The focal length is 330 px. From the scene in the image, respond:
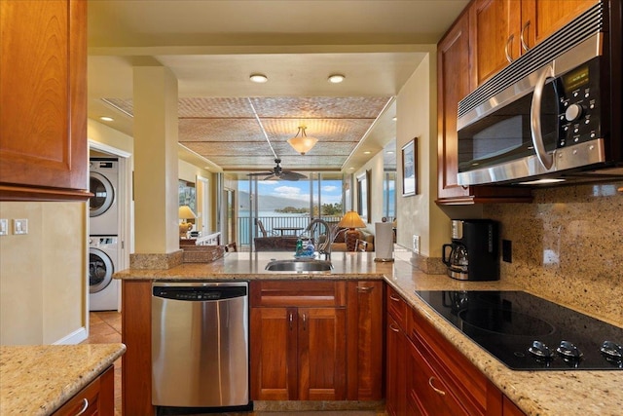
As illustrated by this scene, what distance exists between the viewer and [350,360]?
7.06ft

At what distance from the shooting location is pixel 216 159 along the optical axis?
6.84 meters

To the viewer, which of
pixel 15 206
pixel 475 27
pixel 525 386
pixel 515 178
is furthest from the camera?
pixel 15 206

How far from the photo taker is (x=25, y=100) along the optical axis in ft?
2.92

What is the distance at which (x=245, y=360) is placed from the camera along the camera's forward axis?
6.91 feet

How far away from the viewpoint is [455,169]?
182 cm

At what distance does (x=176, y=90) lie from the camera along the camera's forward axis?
2.51 m

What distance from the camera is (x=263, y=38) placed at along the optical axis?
2119mm

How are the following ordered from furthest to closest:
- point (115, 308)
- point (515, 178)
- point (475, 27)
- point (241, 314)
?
point (115, 308), point (241, 314), point (475, 27), point (515, 178)

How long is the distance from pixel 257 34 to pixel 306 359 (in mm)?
2122

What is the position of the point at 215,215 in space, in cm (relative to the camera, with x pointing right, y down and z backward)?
(-265, 22, -903)

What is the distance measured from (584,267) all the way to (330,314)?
4.48 ft

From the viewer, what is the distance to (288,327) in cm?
214

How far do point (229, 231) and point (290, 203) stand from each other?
199 cm

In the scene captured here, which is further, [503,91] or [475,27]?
[475,27]

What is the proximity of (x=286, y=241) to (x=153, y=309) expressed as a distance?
277 cm

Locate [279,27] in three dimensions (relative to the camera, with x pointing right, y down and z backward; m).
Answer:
(-0.20, -1.11, -2.02)

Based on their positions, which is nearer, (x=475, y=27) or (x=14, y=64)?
(x=14, y=64)

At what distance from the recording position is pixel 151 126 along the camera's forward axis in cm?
233

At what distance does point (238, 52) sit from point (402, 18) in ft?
3.43

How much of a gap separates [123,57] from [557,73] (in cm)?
242

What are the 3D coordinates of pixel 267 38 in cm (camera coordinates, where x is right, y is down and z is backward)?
(-29, -110, -212)

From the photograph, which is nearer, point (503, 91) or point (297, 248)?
point (503, 91)
